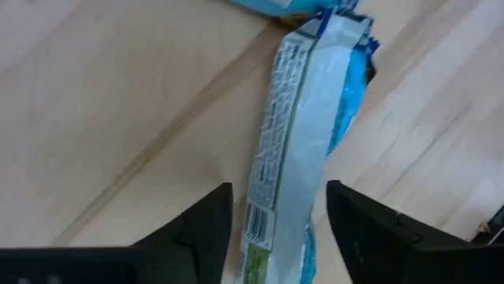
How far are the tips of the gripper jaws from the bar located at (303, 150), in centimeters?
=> 2.4 centimeters
